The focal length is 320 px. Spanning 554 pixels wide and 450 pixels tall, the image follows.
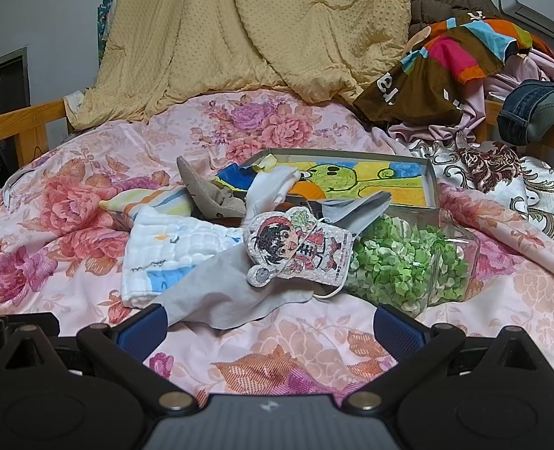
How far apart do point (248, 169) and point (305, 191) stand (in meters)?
0.277

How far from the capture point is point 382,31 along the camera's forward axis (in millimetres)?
816

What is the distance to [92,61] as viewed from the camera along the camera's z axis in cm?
120.2

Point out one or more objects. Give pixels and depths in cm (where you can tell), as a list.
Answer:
- crumpled white cloth (271,184): 36.6 cm
- small cartoon-printed fabric pouch (297,249): 27.2 cm
- yellow dotted blanket (267,23): 98.6 cm
- striped pastel pouch (149,199)
- flat grey cloth (232,288): 25.9 cm

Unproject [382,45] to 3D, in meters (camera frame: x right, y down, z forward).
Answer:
(0.322, -0.548, 0.841)

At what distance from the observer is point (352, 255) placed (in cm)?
30.8

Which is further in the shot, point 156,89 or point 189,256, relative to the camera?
point 156,89

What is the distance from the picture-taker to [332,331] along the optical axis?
0.867 feet

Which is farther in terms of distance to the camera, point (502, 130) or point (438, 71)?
point (438, 71)

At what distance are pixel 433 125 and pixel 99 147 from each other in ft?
2.322

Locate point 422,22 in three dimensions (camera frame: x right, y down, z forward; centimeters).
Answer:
(44.5, -61.4, 76.8)

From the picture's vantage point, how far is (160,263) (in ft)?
0.932

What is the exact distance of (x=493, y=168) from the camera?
17.08 inches

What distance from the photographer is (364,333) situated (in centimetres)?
26.7

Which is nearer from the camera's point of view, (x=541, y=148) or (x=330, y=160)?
(x=541, y=148)

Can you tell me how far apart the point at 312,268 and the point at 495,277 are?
0.202 metres

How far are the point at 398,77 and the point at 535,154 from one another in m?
0.463

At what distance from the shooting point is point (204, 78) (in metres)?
0.908
